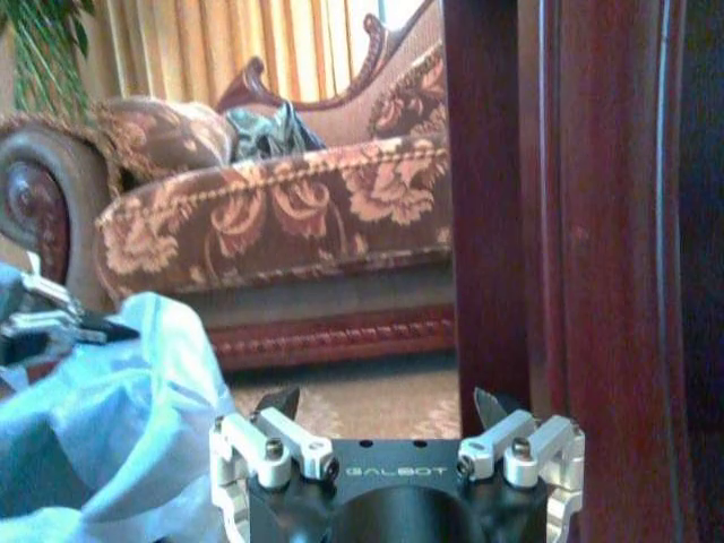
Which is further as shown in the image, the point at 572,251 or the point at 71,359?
the point at 71,359

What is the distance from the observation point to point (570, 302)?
0.189 m

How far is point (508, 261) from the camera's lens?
53.9 centimetres

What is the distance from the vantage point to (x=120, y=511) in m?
0.268

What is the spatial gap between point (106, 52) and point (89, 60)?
111mm

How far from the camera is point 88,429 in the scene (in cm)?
39.2

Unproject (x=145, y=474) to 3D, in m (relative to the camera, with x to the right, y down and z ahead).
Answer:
(-0.172, 0.115, 0.286)

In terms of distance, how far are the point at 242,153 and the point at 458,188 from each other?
1135 mm

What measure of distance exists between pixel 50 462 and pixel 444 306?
0.762 meters

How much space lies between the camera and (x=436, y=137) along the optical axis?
85.0 centimetres

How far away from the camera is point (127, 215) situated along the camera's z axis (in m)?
0.884

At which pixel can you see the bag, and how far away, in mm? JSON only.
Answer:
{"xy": [102, 420], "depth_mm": 396}

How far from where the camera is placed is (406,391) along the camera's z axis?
3.087 ft

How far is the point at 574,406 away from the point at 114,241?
0.998 metres

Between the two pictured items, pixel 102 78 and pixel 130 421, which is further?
pixel 102 78

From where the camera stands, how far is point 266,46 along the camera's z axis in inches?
93.20

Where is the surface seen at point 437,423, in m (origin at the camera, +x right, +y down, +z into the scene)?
(0.157, 0.239, 0.808)

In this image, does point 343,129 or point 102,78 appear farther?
point 102,78
